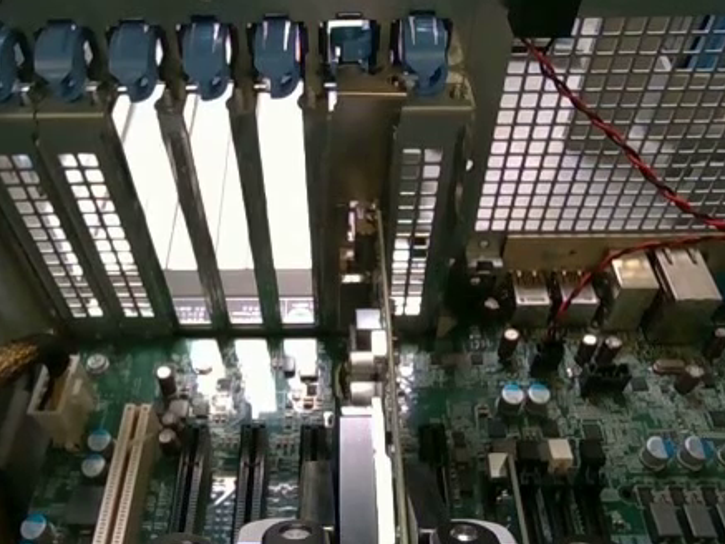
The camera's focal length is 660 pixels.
**Question:** Depth reading at the perforated panel near (667, 116)? In cm, please.
**Answer:** 21.0 centimeters

**Question:** Give me the depth of the spot at (254, 135). In cm, please.
**Answer:** 18.6 centimeters

**Question:** depth of the spot at (657, 367)
In cm, please.
**Answer:** 25.4 centimeters

**Question:** How far is the spot at (671, 400) from me, looking through this camera? In cm, please.
**Answer:** 24.7 centimeters

**Question:** Next: the spot at (73, 45) or the spot at (216, 488), which is closer to the camera?
**Answer:** the spot at (73, 45)

